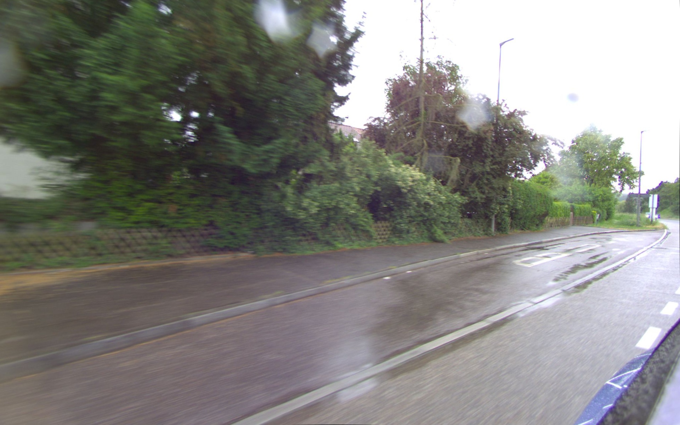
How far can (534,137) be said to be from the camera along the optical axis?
13416mm

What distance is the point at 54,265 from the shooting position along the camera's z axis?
18.8 ft

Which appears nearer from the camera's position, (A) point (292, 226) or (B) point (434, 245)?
(A) point (292, 226)

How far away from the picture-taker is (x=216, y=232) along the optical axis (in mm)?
7372

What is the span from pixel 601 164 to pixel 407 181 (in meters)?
41.8

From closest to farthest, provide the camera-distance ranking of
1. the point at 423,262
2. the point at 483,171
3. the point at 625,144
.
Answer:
the point at 423,262
the point at 483,171
the point at 625,144

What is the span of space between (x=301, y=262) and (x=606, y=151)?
152 ft

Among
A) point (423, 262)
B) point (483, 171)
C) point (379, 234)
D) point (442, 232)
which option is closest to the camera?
point (423, 262)

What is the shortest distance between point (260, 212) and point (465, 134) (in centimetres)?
949

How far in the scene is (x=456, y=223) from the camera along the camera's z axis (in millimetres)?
13539

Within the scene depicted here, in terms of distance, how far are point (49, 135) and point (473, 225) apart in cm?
1376

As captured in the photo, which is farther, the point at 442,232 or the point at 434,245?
the point at 442,232

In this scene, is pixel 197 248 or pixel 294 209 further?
pixel 294 209

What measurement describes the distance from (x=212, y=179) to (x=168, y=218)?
1.15 metres

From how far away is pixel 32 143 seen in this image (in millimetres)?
5589

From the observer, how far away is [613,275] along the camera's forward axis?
8066mm

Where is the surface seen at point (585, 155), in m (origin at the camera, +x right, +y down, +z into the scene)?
(30.00, -6.11, 42.16)

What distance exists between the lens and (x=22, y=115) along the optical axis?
5412mm

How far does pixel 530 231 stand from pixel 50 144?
19251 mm

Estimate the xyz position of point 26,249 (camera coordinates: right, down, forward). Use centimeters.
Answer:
(-494, 63, 562)

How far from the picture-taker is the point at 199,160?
6.89m

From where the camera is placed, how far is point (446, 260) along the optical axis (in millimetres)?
8973

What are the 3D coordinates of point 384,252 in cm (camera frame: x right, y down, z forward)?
(126, 109, 904)
